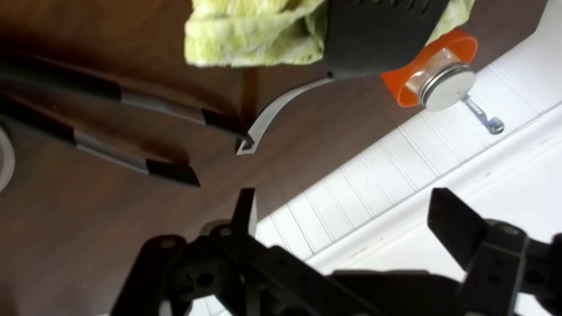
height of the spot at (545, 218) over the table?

Its height is 0.239 meters.

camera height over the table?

It's 0.198 meters up.

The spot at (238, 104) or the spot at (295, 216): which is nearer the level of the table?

It's the spot at (238, 104).

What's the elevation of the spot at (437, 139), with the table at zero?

It's 0.059 meters up.

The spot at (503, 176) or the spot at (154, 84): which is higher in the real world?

The spot at (503, 176) is higher.

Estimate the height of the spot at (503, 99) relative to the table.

It's 0.061 meters up.

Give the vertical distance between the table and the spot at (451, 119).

It's 0.042 meters up.

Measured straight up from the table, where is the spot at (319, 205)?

It's 0.038 meters up.

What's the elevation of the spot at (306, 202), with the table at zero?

Its height is 0.020 meters.

